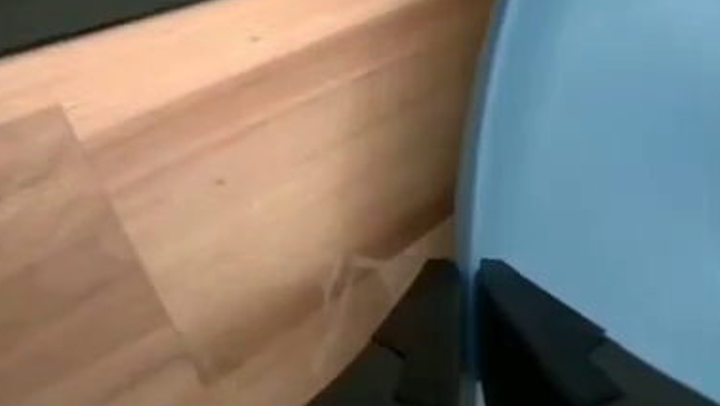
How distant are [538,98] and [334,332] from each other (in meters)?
0.064

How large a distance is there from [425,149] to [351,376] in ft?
0.169

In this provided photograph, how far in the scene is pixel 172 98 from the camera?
8.0 cm

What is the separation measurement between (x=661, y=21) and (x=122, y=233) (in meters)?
0.136

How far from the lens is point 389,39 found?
0.334ft

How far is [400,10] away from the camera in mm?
103

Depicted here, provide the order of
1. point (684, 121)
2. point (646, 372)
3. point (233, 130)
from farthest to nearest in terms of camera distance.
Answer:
point (684, 121) → point (233, 130) → point (646, 372)

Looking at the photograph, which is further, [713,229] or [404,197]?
[713,229]

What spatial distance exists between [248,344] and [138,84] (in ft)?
0.123

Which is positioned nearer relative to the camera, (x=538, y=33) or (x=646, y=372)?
(x=646, y=372)

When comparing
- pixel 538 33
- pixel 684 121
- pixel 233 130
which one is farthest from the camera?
pixel 684 121

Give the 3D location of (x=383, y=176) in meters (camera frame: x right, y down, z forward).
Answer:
(0.004, -0.004, 0.101)

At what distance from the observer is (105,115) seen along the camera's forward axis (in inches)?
2.97

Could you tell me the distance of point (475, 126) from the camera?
100 millimetres

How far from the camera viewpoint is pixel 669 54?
150 millimetres

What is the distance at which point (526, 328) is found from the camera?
0.241ft

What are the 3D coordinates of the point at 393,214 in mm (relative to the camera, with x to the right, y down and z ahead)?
(6, 2, 102)

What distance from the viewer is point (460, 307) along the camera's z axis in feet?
0.267

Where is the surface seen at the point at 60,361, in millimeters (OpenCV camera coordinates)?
(-34, 18, 73)

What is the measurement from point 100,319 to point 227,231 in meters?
0.019

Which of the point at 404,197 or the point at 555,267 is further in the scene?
the point at 555,267

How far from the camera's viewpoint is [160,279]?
0.079m

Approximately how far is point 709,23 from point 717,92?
19 mm
